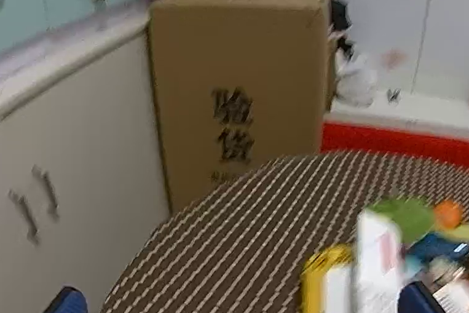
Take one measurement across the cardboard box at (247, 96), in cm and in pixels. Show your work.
Physical span ~ 45.4 cm
Edges: (155, 103), (328, 91)
Span in the image = sqrt((328 - 155)**2 + (103 - 91)**2) = 173 px
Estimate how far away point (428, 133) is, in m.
1.247
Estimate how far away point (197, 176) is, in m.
1.109
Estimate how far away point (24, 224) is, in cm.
58.2
